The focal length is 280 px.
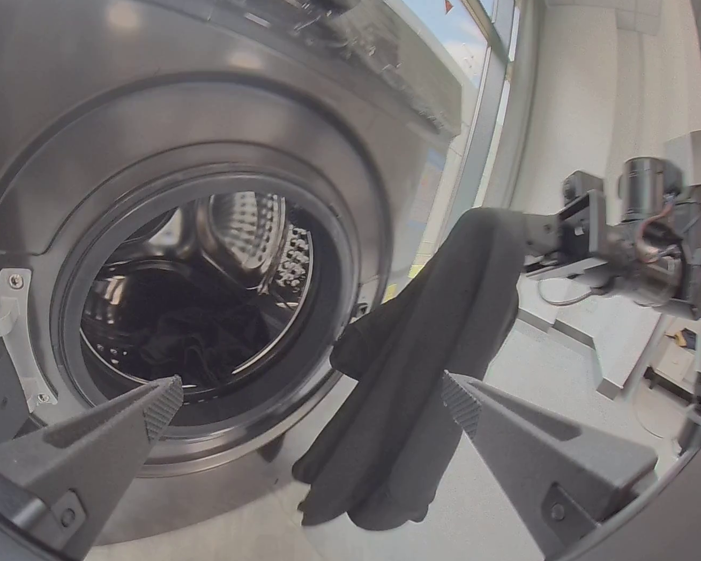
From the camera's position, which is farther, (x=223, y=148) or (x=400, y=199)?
(x=400, y=199)

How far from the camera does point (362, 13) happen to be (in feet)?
0.620

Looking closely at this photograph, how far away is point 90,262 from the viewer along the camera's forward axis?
139 millimetres

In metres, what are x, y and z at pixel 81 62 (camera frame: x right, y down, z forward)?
(-0.150, -0.120, 0.080)

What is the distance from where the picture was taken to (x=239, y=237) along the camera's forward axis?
1.781ft

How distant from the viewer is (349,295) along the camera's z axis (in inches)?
14.61

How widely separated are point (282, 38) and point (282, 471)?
640 millimetres

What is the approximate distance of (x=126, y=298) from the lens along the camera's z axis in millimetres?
411

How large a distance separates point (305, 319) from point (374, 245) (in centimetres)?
14.8

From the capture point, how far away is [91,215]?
5.15 inches

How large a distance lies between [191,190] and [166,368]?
30.8 cm

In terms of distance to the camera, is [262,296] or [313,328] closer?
[313,328]

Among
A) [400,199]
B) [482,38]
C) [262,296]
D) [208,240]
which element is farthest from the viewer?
[482,38]

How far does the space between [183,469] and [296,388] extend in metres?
0.188

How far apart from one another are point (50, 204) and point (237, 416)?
318 mm

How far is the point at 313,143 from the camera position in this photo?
9.13 inches

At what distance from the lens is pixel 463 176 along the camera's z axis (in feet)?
6.132

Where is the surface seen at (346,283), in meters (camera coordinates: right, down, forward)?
(-0.005, 0.004, 0.352)

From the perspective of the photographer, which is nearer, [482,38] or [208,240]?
[208,240]

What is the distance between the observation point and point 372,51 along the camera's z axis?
8.24 inches

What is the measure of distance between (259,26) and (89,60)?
118 mm

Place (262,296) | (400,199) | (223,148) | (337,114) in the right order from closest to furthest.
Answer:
(223,148) → (337,114) → (400,199) → (262,296)

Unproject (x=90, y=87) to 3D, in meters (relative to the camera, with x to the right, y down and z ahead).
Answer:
(-0.148, -0.108, 0.092)
